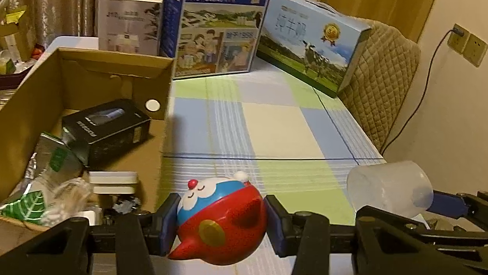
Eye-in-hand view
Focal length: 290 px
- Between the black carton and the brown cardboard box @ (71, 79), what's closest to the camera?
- the black carton
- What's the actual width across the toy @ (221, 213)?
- 4.0 centimetres
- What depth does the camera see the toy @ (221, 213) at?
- 11.8 centimetres
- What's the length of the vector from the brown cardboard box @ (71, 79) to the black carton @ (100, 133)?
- 15.3 centimetres
